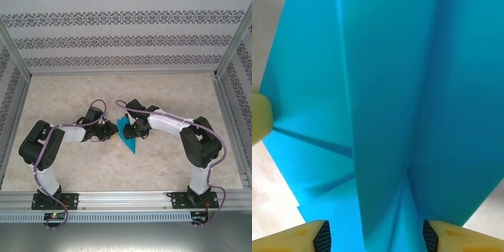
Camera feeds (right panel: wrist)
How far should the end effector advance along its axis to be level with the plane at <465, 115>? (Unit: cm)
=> About 2.8 centimeters.
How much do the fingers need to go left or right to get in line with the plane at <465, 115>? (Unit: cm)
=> My estimate is 3.9 centimeters right.
